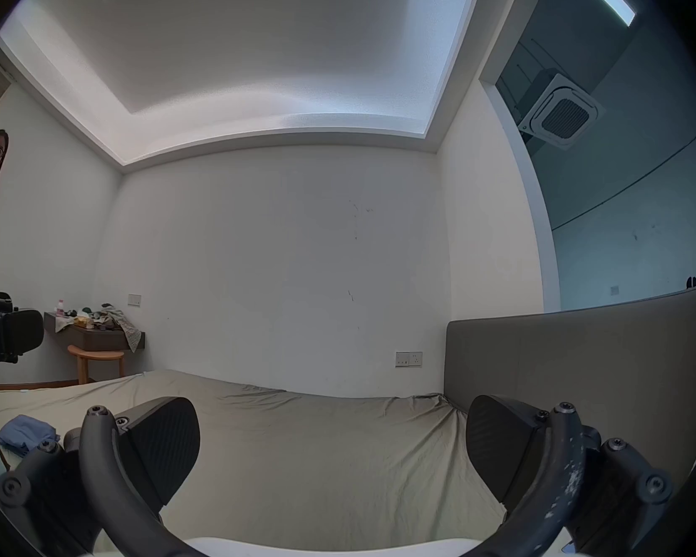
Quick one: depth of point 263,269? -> 1.5 metres
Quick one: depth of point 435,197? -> 1.7 metres
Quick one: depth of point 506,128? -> 0.9 metres
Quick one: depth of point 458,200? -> 1.4 metres
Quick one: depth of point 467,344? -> 1.2 metres
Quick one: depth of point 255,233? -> 1.6 metres
